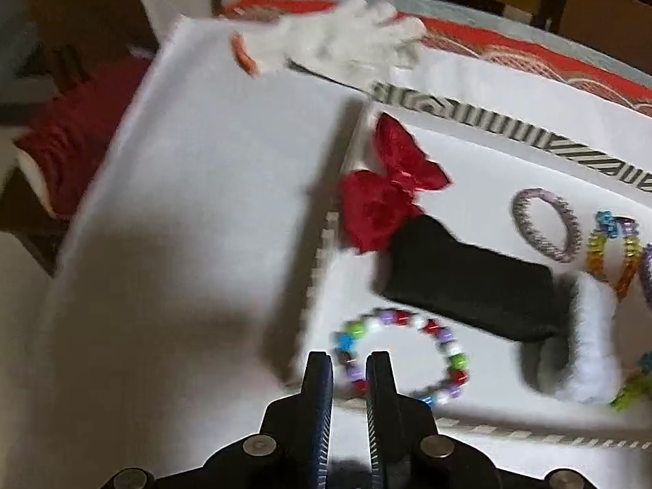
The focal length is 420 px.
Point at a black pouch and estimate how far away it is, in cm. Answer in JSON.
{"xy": [495, 293], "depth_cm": 22.8}
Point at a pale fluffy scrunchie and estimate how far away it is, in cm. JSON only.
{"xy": [579, 367], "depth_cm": 20.2}
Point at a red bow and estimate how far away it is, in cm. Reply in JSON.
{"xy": [378, 203], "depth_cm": 24.6}
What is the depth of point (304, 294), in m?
0.249
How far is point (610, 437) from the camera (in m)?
0.222
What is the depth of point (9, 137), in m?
1.228
